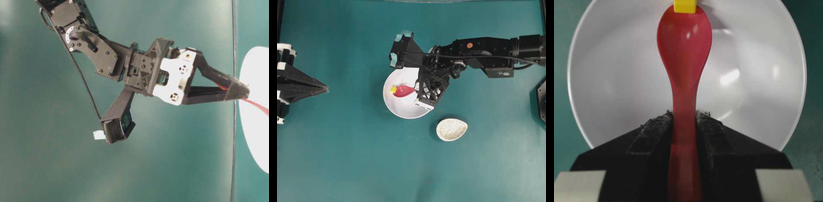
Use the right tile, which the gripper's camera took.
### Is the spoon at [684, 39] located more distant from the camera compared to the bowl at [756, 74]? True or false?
False

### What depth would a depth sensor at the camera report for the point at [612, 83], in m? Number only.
0.212

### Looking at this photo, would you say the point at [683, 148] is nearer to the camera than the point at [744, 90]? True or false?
True

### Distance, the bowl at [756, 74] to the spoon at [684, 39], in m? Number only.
0.062

